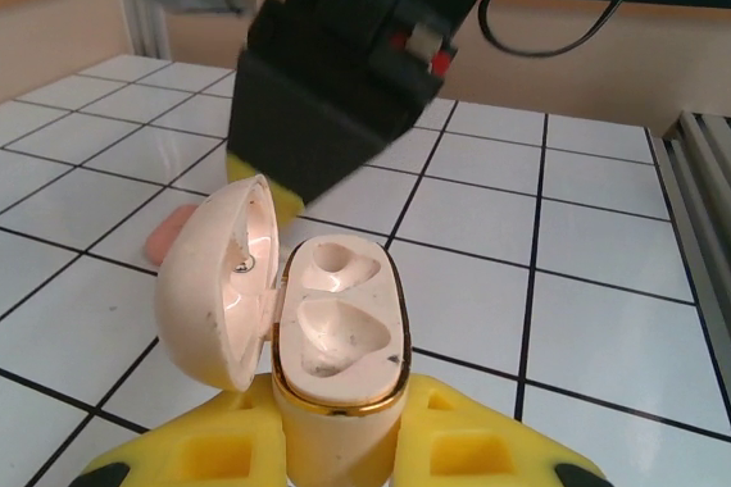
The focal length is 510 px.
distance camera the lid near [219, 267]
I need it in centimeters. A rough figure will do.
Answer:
7 cm.
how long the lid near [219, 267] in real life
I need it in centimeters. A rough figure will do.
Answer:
3 cm.
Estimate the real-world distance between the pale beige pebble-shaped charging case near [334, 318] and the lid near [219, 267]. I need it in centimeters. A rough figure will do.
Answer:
2 cm.
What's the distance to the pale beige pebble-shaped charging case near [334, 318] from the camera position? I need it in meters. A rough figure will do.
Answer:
0.08 m.
